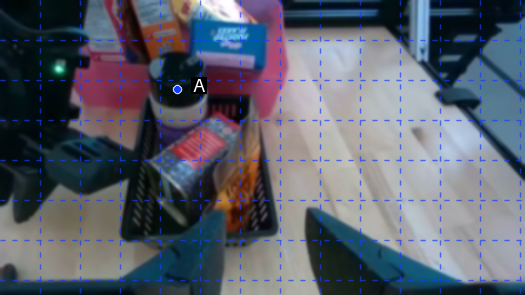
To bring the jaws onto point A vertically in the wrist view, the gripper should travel 1.3 inches up.
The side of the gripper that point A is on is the left.
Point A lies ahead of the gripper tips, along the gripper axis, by 5.1 inches.
